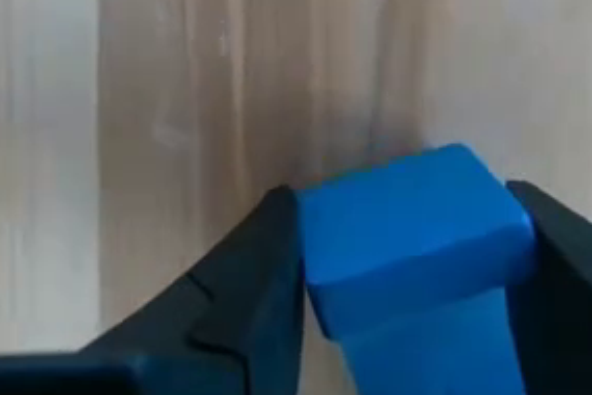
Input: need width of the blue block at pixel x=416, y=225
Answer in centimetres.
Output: Approximately 2.9 cm.
